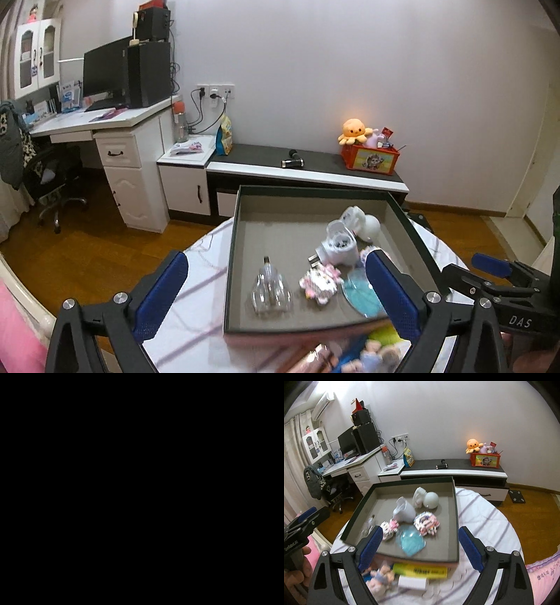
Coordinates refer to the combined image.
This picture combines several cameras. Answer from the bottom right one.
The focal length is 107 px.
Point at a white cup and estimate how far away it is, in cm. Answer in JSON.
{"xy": [404, 511], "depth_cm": 24.0}
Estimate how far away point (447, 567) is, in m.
0.17
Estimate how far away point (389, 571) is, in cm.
15.9
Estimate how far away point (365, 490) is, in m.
1.24
